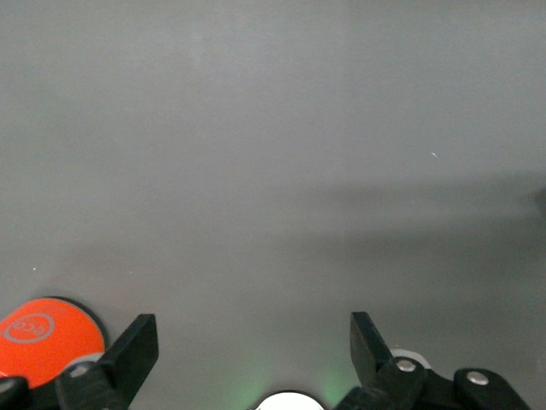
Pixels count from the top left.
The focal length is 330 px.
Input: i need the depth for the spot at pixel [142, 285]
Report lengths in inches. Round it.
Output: 24 inches from the camera.
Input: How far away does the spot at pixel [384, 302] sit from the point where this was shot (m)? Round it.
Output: 0.57 metres or so.
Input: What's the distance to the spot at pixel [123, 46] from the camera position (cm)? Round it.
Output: 48 centimetres from the camera.
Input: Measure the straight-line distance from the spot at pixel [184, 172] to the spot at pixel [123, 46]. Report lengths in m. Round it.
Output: Around 0.20 metres, point to point.
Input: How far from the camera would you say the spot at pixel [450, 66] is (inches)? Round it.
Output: Looks like 18 inches.
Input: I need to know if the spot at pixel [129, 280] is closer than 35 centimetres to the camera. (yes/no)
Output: no
